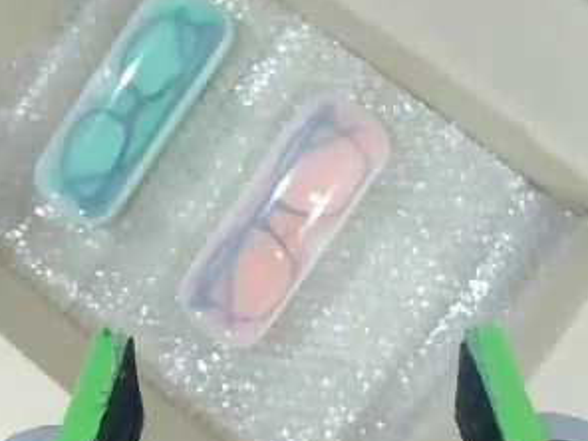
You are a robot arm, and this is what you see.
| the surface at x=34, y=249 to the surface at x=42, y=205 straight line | 0.03 meters |
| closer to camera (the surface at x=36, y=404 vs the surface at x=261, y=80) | the surface at x=36, y=404 |
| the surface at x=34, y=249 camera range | 0.46 meters |
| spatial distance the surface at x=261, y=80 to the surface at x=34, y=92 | 0.16 meters |
